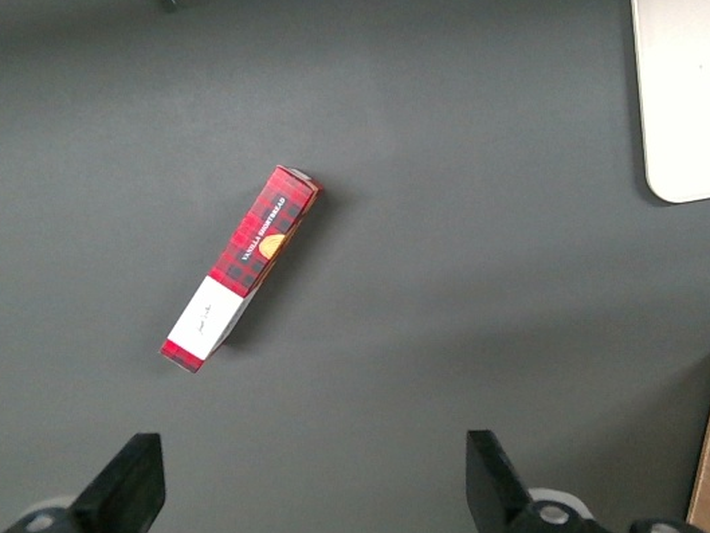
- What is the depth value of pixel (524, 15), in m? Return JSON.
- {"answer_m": 0.507}
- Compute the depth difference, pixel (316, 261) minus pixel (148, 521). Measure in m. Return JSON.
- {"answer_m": 0.417}
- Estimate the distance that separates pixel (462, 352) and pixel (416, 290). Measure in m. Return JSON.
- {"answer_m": 0.085}
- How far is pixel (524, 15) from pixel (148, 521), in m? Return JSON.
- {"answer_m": 0.533}
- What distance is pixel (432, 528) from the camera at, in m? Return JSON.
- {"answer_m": 0.603}
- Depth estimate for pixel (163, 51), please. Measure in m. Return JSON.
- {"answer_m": 0.514}
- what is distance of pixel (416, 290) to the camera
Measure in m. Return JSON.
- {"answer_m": 0.553}
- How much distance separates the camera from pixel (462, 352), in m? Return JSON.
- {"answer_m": 0.564}
